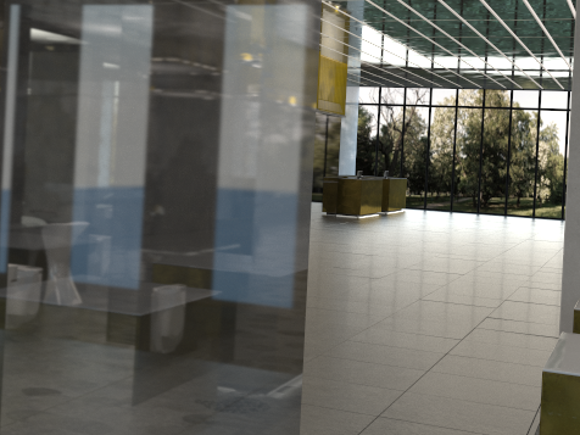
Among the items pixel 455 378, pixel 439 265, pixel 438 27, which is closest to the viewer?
pixel 455 378

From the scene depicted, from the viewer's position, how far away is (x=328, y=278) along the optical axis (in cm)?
2007

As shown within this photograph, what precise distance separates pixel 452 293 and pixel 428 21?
419 inches

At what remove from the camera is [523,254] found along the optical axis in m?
29.2

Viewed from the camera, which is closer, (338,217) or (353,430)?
(353,430)

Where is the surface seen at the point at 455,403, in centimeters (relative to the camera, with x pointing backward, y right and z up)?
(-1040, 150, -174)

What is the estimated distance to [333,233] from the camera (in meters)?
32.1

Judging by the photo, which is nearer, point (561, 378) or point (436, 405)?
point (561, 378)

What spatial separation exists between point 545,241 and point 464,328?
20.2m

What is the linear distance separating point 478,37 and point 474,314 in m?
15.7

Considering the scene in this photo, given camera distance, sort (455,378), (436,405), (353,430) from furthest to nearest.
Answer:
(455,378) > (436,405) > (353,430)

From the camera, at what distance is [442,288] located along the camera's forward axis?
19.9 meters

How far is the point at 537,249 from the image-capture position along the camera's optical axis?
31251 millimetres

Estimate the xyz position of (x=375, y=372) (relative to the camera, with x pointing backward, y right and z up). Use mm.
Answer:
(-11580, 870, -1634)

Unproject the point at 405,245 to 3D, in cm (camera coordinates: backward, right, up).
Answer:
(-2929, 302, -72)

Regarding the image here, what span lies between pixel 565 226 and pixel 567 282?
0.61 meters

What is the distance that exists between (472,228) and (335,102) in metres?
6.64

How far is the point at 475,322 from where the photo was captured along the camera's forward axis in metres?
15.9

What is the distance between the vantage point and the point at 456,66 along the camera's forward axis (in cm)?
4000

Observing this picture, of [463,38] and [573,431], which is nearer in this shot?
[573,431]

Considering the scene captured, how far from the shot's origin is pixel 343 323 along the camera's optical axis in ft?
48.4

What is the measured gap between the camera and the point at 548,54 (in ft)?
113

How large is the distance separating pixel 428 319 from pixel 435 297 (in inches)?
104
